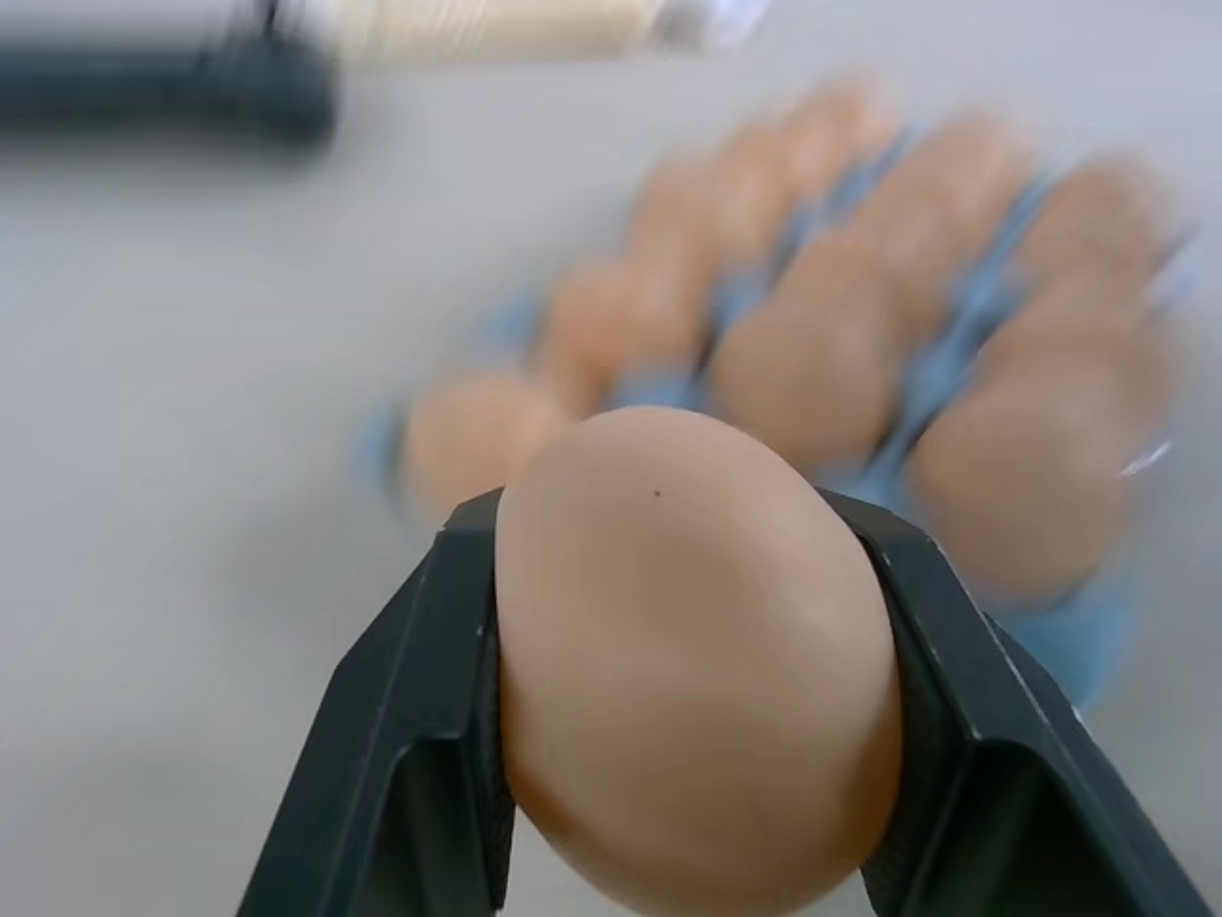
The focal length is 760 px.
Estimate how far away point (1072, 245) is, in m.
0.197
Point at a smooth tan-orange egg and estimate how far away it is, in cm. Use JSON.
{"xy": [701, 692], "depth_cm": 6.0}
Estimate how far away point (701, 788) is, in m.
0.059
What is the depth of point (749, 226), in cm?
20.5
